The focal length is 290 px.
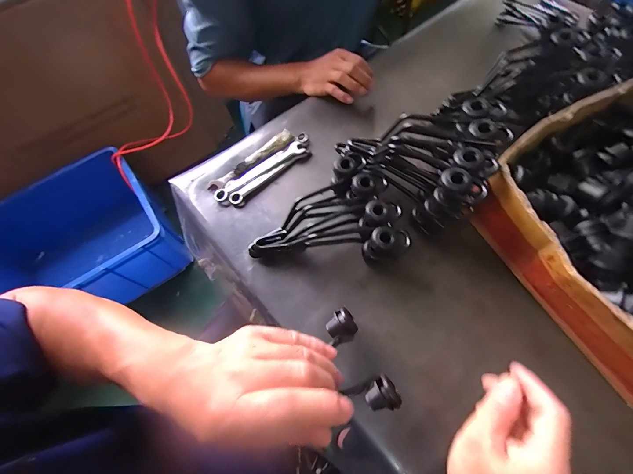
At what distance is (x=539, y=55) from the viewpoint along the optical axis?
42.9 centimetres

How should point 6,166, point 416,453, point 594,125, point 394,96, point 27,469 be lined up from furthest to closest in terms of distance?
point 6,166, point 394,96, point 594,125, point 416,453, point 27,469

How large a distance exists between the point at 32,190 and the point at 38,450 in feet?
4.213

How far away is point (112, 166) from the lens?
44.63 inches

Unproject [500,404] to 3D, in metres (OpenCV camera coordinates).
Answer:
(0.154, 0.141, 0.243)

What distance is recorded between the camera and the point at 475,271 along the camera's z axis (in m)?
0.385

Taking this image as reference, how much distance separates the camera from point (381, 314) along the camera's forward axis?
1.228 ft

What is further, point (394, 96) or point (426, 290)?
point (394, 96)

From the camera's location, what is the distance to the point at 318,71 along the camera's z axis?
528 mm

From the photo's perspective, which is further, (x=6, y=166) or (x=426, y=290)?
(x=6, y=166)

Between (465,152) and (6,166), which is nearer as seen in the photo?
(465,152)

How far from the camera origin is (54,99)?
939 mm

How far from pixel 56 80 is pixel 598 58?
1308mm

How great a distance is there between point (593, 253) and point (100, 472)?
0.495m

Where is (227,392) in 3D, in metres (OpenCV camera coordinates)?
(-0.055, 0.095, 0.178)

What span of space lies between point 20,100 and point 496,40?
133.2cm

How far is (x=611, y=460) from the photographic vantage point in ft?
0.943

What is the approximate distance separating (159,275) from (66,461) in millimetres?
977

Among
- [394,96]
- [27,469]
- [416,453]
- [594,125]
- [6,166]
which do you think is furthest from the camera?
[6,166]

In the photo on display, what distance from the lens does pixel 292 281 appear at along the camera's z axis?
15.86 inches

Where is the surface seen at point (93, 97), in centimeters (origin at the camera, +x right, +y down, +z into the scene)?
(-78.6, -49.3, 102.2)

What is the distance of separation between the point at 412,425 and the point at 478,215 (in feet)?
0.901

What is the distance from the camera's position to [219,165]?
506 mm
